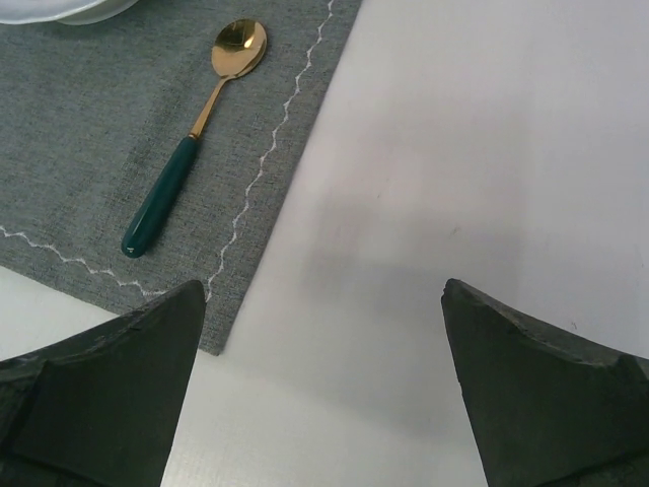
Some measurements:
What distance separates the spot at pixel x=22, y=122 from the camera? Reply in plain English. Maybe 0.296 meters.
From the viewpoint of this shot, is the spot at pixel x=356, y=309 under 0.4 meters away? Yes.
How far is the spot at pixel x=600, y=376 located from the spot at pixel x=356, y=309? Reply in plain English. About 0.146 meters.
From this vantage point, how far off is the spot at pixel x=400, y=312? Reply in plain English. Estimated at 0.203 meters.
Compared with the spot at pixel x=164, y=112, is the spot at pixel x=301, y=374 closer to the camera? Yes.
